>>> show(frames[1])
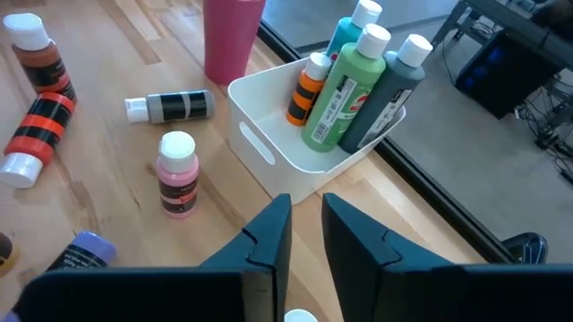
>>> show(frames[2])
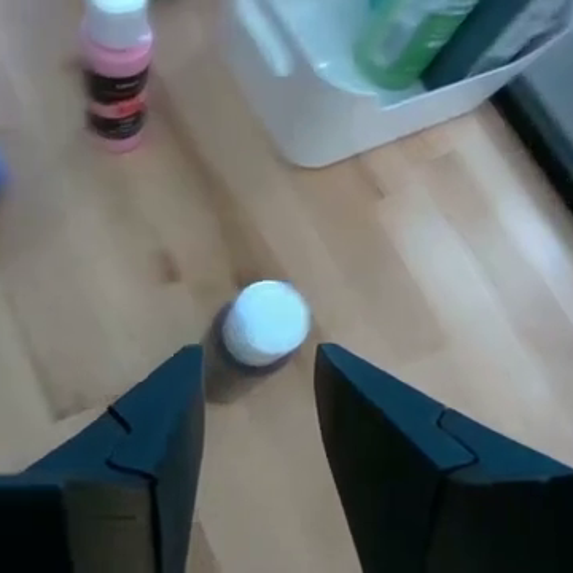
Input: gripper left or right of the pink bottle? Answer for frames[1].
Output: Right
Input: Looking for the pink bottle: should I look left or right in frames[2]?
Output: Left
